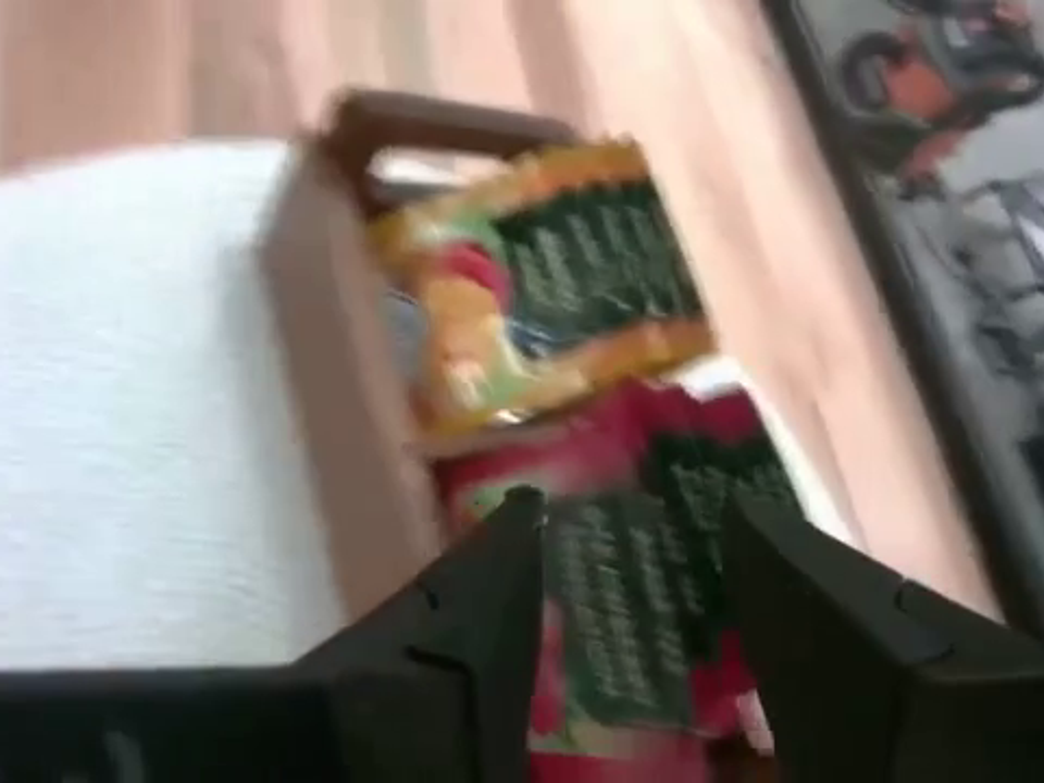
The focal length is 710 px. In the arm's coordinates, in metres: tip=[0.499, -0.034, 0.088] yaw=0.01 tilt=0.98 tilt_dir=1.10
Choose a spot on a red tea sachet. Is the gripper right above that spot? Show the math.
Red tea sachet: pixel (618, 599)
Where the gripper would land: (394, 608)
Offset right in the image ≈ 0.020 m
Offset up in the image ≈ -0.006 m
Image right, in the arm's axes = (cos(yaw), sin(yaw)) = (cos(0.01), sin(0.01)) = (1.000, 0.010)
Image up, in the arm's axes = (-sin(yaw), cos(yaw)) = (-0.010, 1.000)
Move = offset right * image right + offset up * image up = 0.020 * (1.000, 0.010) + (-0.006) * (-0.010, 1.000) = (0.020, -0.006) m
Target = tip + move = (0.499, -0.034) + (0.020, -0.006) = (0.519, -0.040) m
Distance to move = sqrt(0.020^2 + (-0.006)^2) = 0.021 m
Lined up (within 0.02 m)? 0.021 >= 0.02, so no
